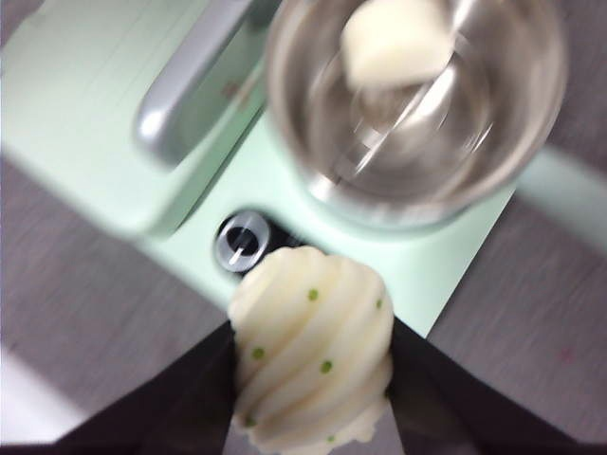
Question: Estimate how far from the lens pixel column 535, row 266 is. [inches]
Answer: 13.3

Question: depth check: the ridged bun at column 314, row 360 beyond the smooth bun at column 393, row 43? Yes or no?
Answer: No.

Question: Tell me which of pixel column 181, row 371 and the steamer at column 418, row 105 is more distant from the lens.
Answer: steamer at column 418, row 105

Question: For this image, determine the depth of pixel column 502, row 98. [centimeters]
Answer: 25.1

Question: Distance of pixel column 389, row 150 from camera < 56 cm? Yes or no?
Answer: Yes.

